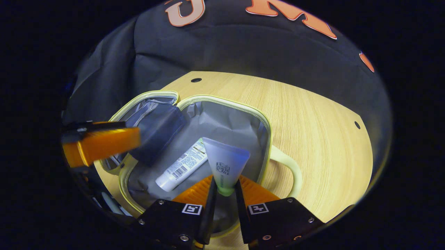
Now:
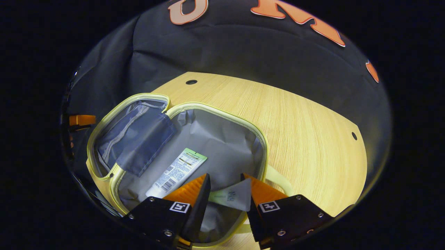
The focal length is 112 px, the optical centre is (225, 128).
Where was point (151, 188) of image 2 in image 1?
[162, 175]
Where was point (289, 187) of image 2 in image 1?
[297, 168]
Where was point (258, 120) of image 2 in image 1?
[261, 110]
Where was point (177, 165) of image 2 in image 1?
[191, 153]
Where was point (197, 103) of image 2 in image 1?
[204, 95]
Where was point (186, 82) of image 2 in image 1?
[191, 81]
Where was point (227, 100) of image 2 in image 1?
[231, 94]
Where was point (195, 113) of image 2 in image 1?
[203, 105]
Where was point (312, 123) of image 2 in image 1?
[314, 112]
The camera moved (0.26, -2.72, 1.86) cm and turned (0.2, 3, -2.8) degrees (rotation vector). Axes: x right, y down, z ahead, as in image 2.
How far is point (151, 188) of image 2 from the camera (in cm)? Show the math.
Match in image 1: (162, 175)
Lens distortion: too large to triangulate
Estimated depth: about 14.1 cm
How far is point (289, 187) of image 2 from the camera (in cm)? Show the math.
Match in image 1: (297, 168)
Lens distortion: too large to triangulate
Estimated depth: about 13.6 cm
